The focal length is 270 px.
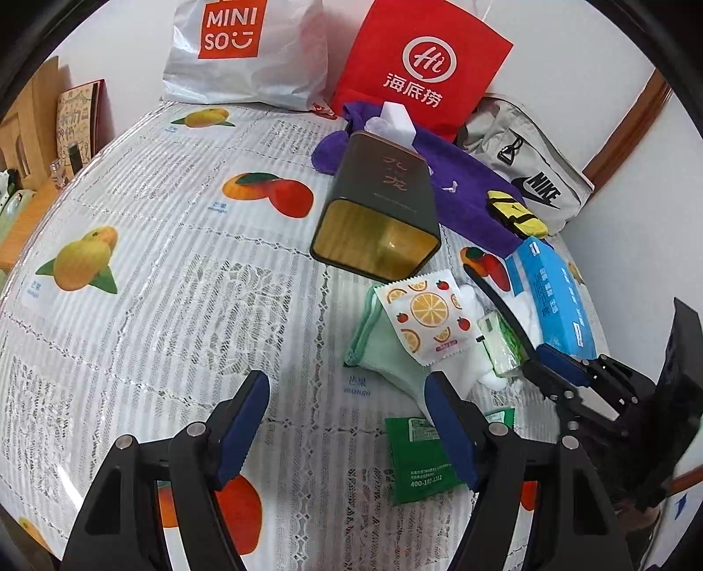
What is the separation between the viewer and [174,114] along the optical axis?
23.7cm

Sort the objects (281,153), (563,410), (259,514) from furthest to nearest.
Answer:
(281,153)
(563,410)
(259,514)

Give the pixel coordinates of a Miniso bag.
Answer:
[246, 48]

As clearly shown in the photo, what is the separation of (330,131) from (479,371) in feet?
1.124

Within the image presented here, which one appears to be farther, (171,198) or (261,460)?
(171,198)

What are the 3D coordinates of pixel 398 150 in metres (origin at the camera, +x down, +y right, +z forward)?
(-0.137, 0.046, 0.209)

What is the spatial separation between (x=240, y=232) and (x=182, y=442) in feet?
0.526

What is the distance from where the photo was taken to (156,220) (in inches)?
6.49

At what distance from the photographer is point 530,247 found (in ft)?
0.856

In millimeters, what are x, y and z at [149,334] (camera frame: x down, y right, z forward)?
(17, -116, 128)

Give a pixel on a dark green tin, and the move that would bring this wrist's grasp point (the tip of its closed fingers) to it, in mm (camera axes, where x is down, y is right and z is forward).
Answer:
(382, 211), offset (-92, 22, 25)

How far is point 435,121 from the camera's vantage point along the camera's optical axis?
1.194 feet

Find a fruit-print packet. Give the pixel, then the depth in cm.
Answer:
(428, 314), 17.7 cm

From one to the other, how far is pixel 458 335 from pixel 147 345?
0.651 feet

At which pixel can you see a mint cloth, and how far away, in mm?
(386, 351), 161 mm

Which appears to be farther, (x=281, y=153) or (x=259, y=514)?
(x=281, y=153)

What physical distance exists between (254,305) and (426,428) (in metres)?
0.133

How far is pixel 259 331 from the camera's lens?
15.6cm

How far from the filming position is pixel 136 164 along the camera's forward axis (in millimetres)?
182

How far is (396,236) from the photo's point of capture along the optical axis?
169 millimetres

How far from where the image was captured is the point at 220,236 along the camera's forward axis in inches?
7.06
